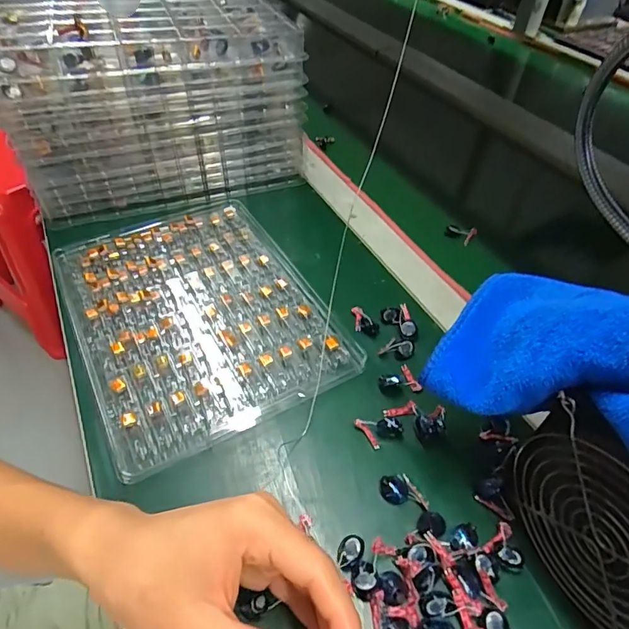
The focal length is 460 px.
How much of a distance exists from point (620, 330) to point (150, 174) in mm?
460

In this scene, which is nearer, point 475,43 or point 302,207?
point 302,207

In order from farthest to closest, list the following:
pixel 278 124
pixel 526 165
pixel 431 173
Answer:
pixel 431 173 > pixel 526 165 > pixel 278 124

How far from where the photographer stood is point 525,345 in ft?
0.779

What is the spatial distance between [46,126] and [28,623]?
0.453 m

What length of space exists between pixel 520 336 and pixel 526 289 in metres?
0.045

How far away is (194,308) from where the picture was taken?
0.403 metres

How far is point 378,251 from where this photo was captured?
50.2cm

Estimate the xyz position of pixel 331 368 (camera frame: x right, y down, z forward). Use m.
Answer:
(0.013, 0.043, 0.368)

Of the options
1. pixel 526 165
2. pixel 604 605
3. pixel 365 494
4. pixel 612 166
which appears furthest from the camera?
pixel 526 165

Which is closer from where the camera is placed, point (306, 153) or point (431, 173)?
point (306, 153)

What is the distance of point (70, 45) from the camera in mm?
411

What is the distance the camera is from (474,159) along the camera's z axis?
127.7cm

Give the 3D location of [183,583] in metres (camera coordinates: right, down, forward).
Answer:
(-0.059, 0.122, 0.207)

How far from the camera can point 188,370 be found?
1.180 feet

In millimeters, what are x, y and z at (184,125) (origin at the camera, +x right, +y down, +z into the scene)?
(-134, -195, 474)

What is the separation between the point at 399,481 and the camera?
0.305 m

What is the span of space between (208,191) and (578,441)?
0.448 m

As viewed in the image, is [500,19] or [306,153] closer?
[306,153]

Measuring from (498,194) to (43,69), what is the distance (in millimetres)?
1101

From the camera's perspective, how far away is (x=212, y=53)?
0.462 meters

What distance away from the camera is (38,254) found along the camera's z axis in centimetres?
113.9

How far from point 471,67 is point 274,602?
1.492 metres
